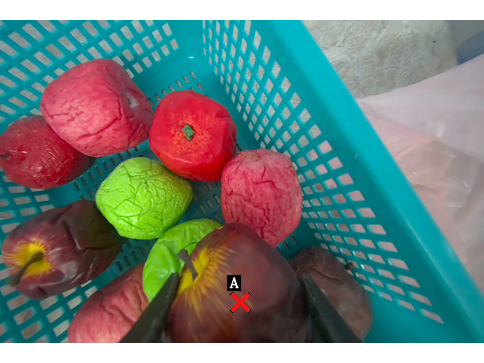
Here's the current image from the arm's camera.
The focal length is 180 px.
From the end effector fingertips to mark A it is 1.3 inches.
